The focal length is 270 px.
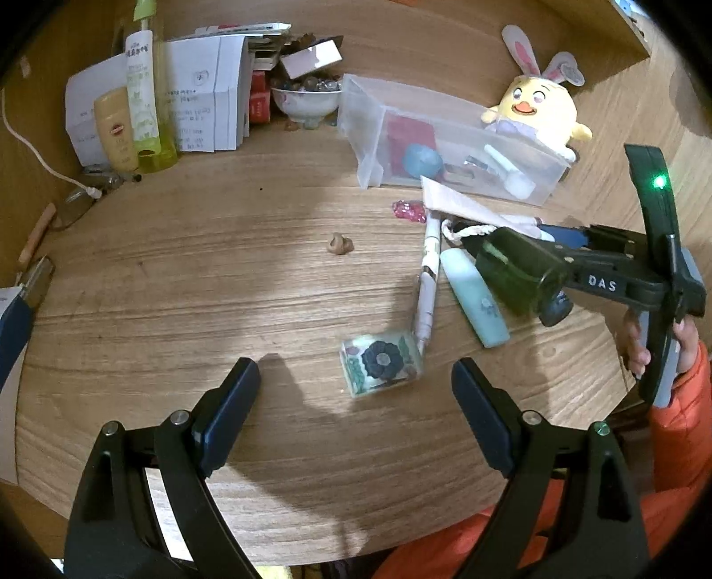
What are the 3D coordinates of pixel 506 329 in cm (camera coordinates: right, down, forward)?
(9.1, 2.5, 14.7)

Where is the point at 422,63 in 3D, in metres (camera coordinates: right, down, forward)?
(0.112, -0.373, 0.332)

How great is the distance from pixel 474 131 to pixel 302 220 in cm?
16.8

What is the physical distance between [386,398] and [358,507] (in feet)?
0.18

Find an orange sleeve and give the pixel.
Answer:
[677,428]

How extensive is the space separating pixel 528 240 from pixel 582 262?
0.143 ft

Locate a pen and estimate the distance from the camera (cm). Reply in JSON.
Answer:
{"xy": [427, 285], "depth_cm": 16.0}

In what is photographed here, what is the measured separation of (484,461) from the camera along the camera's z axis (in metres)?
0.11

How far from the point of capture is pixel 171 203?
0.19 m

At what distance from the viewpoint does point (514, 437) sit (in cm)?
6.0

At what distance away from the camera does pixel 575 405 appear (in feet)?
0.42

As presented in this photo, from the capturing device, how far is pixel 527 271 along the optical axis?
0.469ft

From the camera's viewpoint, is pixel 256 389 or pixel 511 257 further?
pixel 511 257

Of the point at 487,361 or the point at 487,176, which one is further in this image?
the point at 487,176

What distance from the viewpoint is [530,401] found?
13.0 centimetres

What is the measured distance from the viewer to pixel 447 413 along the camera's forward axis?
0.401ft

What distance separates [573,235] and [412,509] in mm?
256

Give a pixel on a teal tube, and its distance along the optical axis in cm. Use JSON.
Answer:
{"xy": [474, 294], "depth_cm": 15.8}

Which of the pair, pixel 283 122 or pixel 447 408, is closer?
pixel 447 408

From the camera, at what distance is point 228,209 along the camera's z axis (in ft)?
0.62
